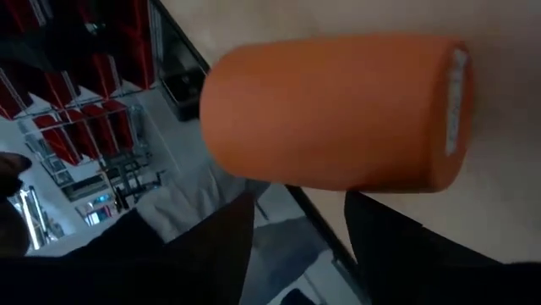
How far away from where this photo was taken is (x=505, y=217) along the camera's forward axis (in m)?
0.12

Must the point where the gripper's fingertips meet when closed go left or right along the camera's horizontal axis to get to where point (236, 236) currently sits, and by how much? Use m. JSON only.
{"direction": "left", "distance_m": 0.020}

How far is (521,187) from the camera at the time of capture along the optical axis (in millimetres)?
111

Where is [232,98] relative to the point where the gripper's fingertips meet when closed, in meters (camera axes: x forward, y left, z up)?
(0.012, 0.028, 0.043)

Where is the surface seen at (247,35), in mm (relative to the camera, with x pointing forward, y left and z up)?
(224, 20, 97)

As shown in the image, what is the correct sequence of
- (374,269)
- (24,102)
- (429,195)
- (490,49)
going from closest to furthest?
1. (374,269)
2. (490,49)
3. (429,195)
4. (24,102)

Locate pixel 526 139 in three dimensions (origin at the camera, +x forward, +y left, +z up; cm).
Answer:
(10.4, -9.7, 0.6)

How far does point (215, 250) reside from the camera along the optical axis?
6.1cm

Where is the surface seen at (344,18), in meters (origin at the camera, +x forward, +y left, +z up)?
(0.148, -0.039, 0.073)

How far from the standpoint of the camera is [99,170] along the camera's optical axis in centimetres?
279.1

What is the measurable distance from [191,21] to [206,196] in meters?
0.44

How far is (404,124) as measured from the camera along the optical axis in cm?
8.9

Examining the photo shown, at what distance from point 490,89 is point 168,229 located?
61.2cm

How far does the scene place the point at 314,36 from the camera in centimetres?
16.9

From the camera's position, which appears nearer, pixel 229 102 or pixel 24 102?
pixel 229 102

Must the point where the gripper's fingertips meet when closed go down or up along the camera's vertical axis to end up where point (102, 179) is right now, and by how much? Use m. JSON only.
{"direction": "down", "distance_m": 0.238}

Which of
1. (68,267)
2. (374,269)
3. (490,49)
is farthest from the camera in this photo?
(490,49)

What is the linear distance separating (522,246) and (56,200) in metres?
3.32

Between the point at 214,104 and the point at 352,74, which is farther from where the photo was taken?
the point at 214,104

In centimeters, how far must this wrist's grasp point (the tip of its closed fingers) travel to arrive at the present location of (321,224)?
13.4

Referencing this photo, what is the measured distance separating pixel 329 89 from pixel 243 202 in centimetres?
5.1

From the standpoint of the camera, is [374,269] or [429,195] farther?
[429,195]

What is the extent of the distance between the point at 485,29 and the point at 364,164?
0.226 feet

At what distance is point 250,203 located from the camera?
0.306 ft

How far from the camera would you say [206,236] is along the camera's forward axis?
67 mm

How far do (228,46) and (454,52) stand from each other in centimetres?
20.1

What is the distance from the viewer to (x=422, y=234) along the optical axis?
0.07m
